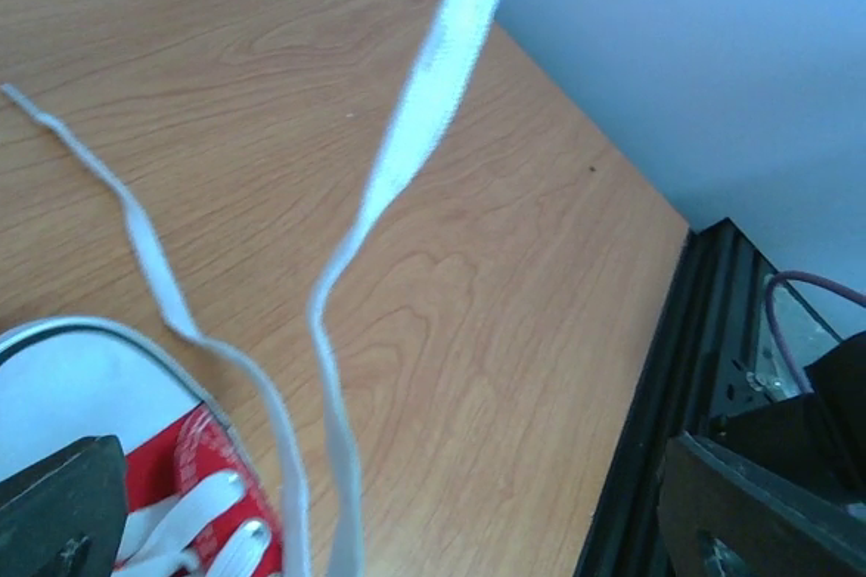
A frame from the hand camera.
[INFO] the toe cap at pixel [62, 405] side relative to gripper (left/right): left
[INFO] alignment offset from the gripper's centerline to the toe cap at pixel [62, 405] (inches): left by 3.5, then down by 1.1
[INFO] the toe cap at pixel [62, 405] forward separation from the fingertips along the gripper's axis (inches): 2.1
